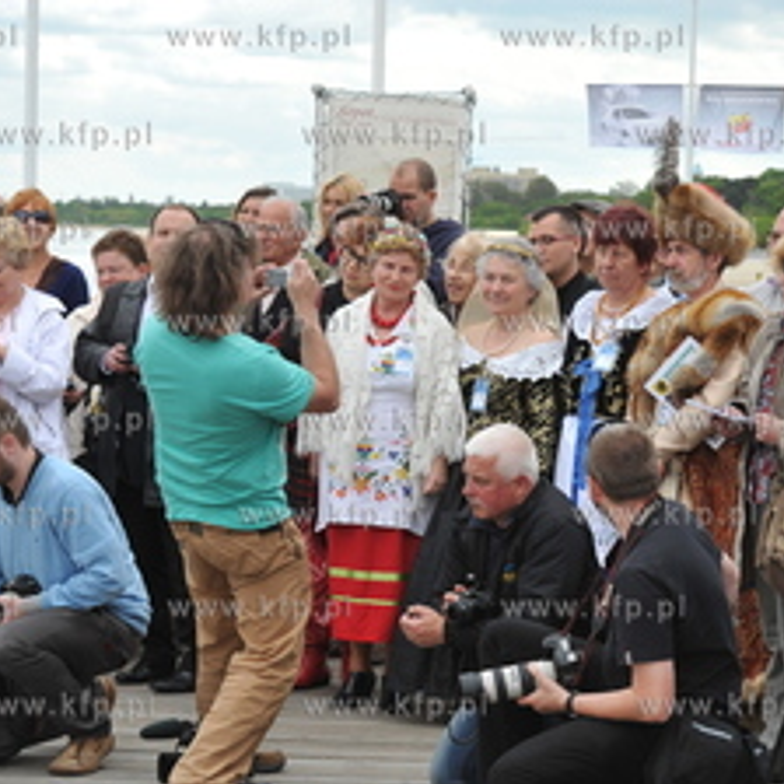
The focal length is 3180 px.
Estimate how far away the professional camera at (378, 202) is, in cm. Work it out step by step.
Edge pixels: (354, 201), (406, 211)
True span ≈ 20.1 cm
Apparent span = √((406 − 354)² + (211 − 201)²) = 53 px
Depth = focal length × true span / apparent span = 3180 × 20.1 / 53 = 1206.0 cm
